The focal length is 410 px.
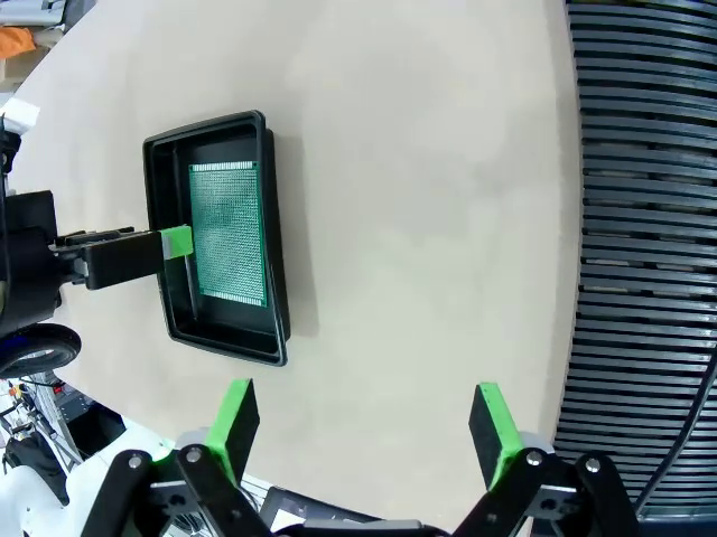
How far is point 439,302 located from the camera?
262mm

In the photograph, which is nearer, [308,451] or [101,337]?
[308,451]

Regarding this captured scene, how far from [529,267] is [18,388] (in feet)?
6.870

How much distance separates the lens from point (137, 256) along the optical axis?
0.238 m

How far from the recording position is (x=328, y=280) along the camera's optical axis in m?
0.295

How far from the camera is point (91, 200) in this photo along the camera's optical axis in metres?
0.419

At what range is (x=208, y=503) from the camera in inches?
3.13

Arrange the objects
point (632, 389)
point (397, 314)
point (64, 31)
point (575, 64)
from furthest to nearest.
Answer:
point (64, 31) > point (397, 314) > point (632, 389) > point (575, 64)

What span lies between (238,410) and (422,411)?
0.201 metres

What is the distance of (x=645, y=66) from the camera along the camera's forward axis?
14.6 centimetres

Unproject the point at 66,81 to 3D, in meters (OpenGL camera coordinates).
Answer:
(-0.398, 0.271, -0.394)

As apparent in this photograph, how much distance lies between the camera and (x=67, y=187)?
443 millimetres

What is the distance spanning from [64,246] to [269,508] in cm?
56.8

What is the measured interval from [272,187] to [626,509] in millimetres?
276

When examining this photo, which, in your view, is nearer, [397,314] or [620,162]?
[620,162]

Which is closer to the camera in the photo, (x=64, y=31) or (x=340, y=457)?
(x=340, y=457)

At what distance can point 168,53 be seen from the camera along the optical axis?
0.996ft

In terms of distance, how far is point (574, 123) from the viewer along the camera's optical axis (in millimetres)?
193

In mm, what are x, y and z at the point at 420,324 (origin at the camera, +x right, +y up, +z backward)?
(43, -32, -273)

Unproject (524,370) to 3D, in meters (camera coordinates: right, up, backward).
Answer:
(0.111, -0.061, -0.248)

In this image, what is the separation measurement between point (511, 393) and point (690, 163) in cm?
18.7

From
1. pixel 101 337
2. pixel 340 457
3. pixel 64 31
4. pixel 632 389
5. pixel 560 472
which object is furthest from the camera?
pixel 64 31

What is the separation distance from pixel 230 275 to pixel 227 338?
54 millimetres
